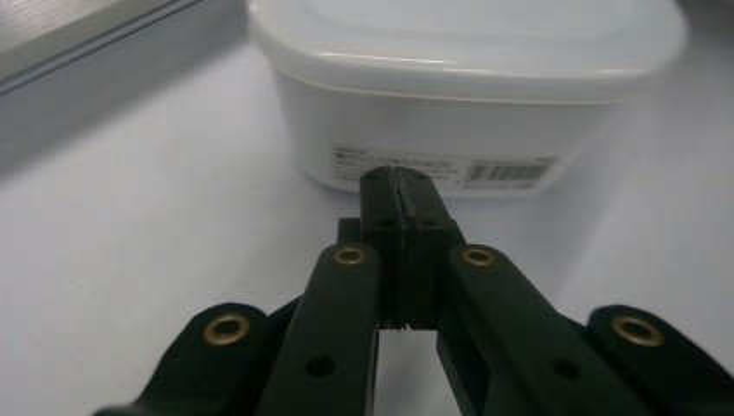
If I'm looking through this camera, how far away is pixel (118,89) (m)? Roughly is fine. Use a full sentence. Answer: From the lens, pixel (118,89) is about 0.17 meters away.
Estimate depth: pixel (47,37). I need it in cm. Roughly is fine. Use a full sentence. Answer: The camera sees pixel (47,37) at a depth of 16 centimeters.
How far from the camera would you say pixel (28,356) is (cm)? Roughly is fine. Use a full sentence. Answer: The distance from the camera to pixel (28,356) is 11 centimeters.
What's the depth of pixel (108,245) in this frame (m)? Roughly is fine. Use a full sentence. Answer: Pixel (108,245) appears at a camera distance of 0.13 meters.
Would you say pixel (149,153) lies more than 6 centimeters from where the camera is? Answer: Yes.
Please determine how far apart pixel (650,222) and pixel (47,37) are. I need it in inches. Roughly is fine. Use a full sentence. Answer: Pixel (650,222) and pixel (47,37) sit about 10 inches from each other.
